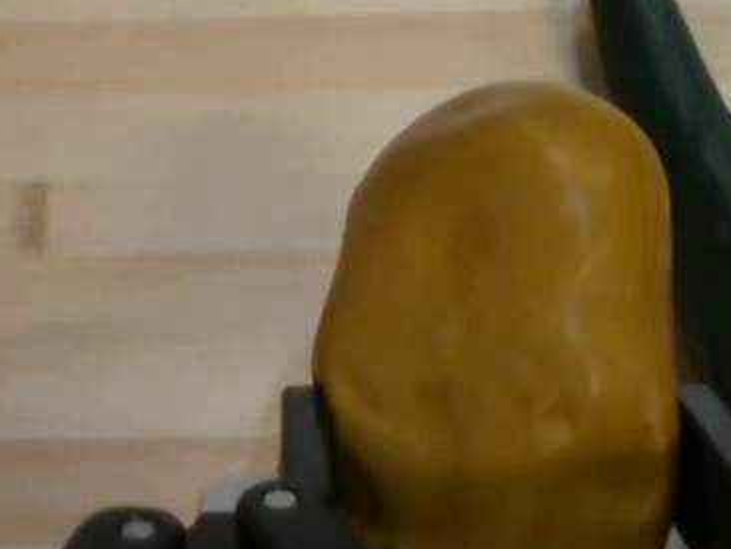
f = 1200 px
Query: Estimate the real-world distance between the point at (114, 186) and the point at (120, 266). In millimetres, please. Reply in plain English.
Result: The 3D distance between the point at (114, 186) and the point at (120, 266) comes to 23 mm.
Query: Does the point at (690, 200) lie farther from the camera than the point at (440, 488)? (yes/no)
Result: yes
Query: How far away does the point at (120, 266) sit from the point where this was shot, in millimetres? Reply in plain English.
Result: The photo places the point at (120, 266) at a depth of 300 mm.
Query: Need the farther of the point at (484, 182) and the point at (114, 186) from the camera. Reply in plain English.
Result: When the point at (484, 182) and the point at (114, 186) are compared by camera distance, the farther is the point at (114, 186).
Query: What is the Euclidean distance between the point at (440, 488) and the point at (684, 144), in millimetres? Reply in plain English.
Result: From the point at (440, 488) to the point at (684, 144) it is 152 mm.
